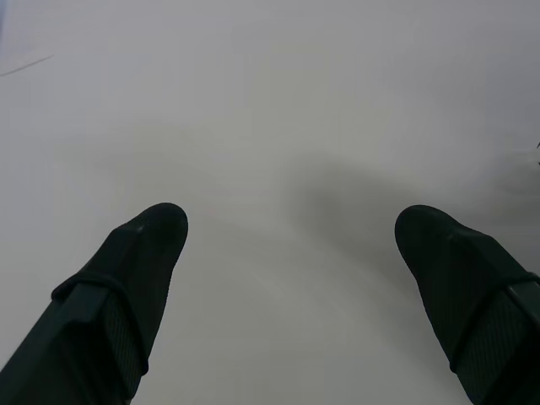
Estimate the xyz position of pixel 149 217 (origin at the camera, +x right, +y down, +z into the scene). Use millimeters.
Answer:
(-30, 3, 84)

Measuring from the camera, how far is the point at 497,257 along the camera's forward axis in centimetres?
6.6

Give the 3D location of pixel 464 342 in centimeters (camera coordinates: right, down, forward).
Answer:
(4.1, 2.9, 6.9)

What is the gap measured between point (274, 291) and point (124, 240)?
0.239 feet

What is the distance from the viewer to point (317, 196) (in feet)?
0.541

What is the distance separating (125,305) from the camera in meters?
0.064

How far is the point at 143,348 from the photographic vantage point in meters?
0.070

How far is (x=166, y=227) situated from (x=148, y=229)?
0.010 meters

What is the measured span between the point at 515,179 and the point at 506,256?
9.6 cm

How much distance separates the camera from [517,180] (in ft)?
0.459

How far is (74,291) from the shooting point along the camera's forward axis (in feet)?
0.199

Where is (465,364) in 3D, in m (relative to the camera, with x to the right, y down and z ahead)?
(0.041, 0.034, 0.069)

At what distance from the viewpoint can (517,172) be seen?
14.2cm

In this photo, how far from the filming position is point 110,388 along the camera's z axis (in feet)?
0.204

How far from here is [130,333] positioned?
6.6cm
